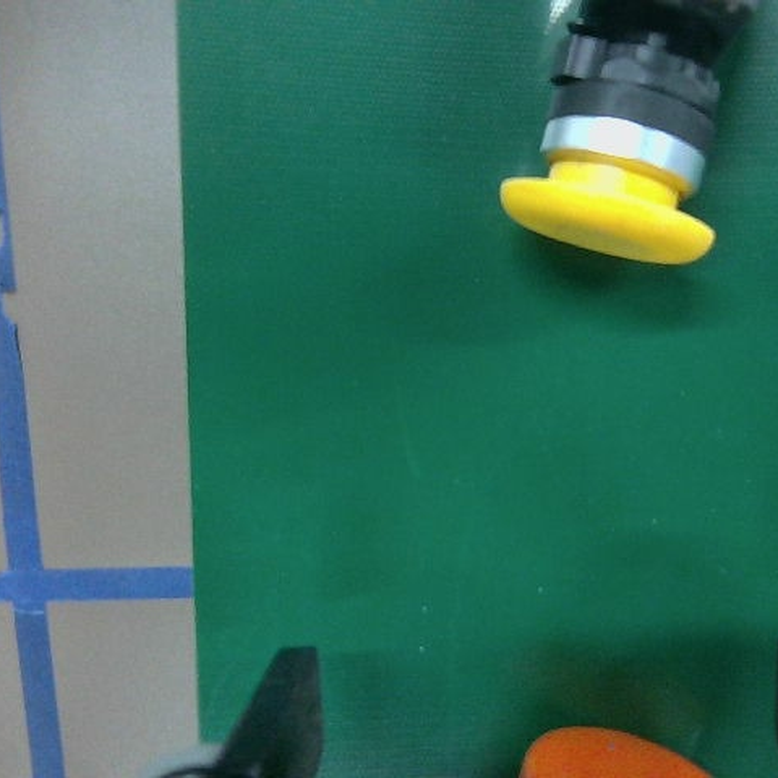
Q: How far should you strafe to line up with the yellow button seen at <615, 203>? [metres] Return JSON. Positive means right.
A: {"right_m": 0.010}
